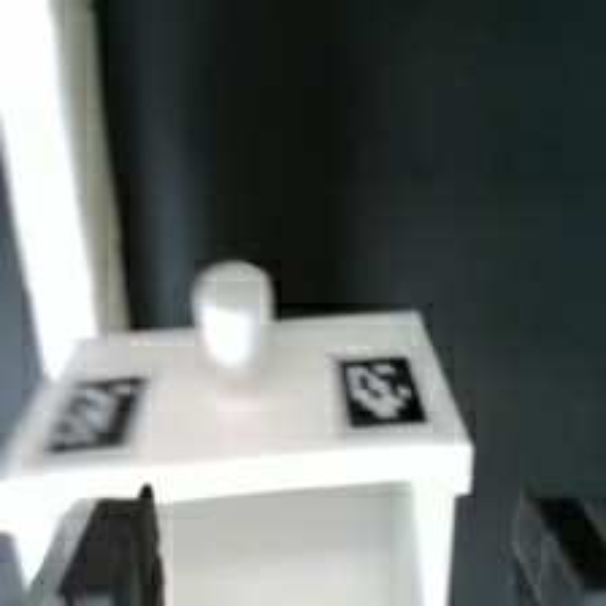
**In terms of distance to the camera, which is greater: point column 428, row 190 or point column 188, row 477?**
Point column 428, row 190

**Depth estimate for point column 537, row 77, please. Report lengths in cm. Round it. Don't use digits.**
Sixteen centimetres

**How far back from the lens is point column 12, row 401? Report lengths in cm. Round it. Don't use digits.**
Nineteen centimetres

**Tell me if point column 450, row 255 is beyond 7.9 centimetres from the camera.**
Yes

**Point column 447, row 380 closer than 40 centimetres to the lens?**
Yes

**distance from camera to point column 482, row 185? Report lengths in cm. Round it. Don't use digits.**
Seventeen centimetres

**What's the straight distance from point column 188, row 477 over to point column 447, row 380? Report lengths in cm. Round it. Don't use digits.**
Thirteen centimetres

